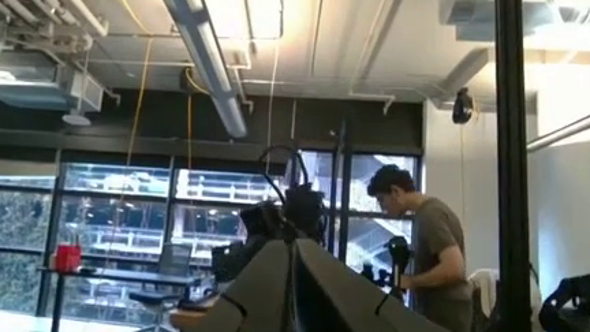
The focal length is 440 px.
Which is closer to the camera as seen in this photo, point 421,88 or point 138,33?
point 138,33

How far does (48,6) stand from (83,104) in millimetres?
1474

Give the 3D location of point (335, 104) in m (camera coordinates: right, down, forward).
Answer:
(0.422, -0.660, 4.876)

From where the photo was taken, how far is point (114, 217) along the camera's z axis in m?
4.726

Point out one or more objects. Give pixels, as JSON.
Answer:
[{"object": "person", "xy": [430, 261]}]

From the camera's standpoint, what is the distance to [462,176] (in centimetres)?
411.0

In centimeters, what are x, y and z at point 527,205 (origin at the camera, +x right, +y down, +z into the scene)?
(37.6, 6.5, 75.0)

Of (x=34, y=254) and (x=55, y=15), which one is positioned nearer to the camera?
(x=55, y=15)

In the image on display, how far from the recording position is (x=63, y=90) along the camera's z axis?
4.385 meters

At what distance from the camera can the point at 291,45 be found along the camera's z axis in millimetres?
3949

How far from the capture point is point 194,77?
468.8 cm

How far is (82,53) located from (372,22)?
9.321 feet

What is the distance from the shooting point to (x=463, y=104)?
4071 mm

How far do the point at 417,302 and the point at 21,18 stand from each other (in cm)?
384.1

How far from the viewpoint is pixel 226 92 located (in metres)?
3.874

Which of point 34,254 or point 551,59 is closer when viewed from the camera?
point 551,59

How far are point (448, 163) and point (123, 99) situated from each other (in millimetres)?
3606

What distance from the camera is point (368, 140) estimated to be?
187.44 inches
